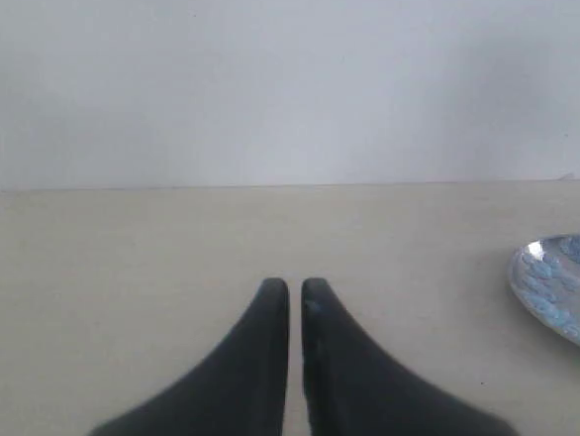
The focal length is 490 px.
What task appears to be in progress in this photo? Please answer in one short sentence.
No specific task is evident, as nothing is being held and only a shiny, rounded dish-like object is partly in view at the right.
In this picture, how far from the camera is the surface at (x=322, y=9)?
56.5 centimeters
i need the depth for the surface at (x=433, y=274)
48.1 centimeters
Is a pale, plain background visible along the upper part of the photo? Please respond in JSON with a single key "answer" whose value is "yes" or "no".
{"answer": "yes"}
How far from the surface at (x=522, y=281) is the steel plate located at (x=568, y=293)?
4.0 centimeters
Give me the depth of the steel plate located at (x=568, y=293).
43.6 centimeters
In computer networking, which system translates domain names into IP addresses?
The Domain Name System (DNS)
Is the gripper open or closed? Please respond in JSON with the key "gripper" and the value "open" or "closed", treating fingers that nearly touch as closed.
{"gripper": "closed"}
